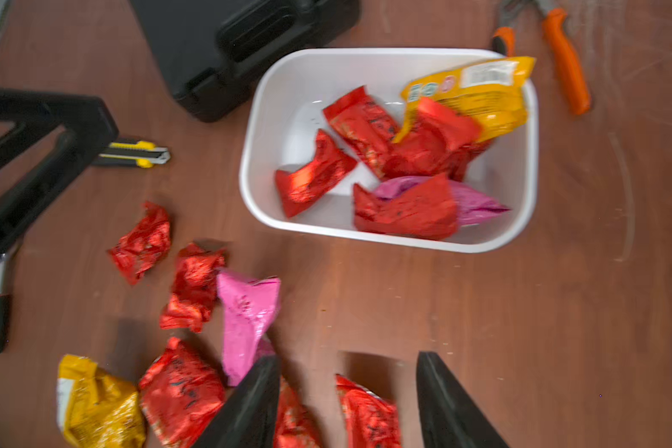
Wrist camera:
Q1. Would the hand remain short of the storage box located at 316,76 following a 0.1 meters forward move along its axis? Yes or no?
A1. Yes

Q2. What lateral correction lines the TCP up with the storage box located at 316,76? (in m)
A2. Left by 0.038 meters

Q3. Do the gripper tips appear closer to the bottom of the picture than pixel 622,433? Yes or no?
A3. No

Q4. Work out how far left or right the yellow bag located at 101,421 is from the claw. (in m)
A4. Left by 0.228 meters

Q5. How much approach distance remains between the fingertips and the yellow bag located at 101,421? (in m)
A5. 0.088 meters

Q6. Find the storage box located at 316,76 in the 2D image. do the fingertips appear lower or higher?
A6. Lower

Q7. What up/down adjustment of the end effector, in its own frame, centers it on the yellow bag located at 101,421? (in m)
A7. Down by 0.190 meters

